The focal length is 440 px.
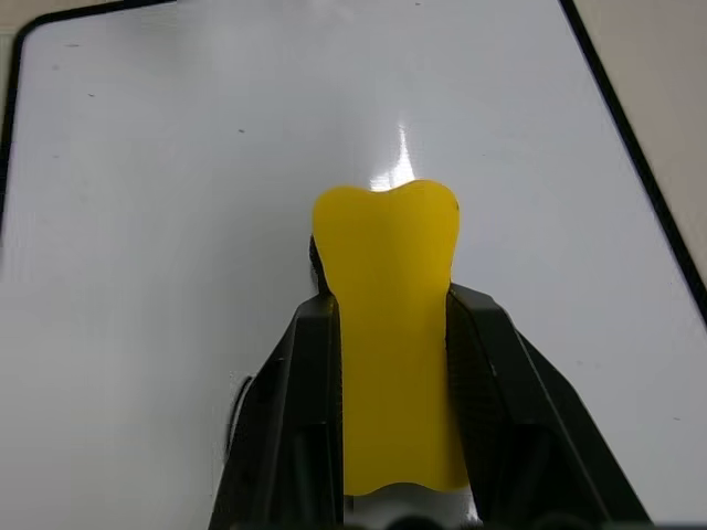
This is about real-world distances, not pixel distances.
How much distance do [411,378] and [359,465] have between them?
0.064 feet

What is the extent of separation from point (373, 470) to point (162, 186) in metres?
0.097

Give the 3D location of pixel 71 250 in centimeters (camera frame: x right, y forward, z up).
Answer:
(-7.8, 12.2, 0.4)

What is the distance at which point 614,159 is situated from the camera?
4.93 inches

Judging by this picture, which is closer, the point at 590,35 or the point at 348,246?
the point at 348,246

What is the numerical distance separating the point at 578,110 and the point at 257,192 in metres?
0.099

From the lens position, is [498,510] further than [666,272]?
No

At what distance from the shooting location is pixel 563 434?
6.0 centimetres

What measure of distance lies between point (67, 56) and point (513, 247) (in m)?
0.155

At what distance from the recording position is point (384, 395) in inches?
3.42

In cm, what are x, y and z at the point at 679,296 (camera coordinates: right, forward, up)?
(8.6, 11.2, -0.8)

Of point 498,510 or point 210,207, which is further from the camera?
point 210,207

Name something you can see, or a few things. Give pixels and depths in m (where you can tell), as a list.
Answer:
- glossy whiteboard [167, 166]
- black drawings [234, 407]
- yellow eraser [389, 332]: 0.091 m

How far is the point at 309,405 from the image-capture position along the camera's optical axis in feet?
0.208

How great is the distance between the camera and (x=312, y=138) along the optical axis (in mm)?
132

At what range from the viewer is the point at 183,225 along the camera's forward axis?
0.406 ft

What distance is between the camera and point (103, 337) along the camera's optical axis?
0.114m

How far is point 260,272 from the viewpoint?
118 millimetres
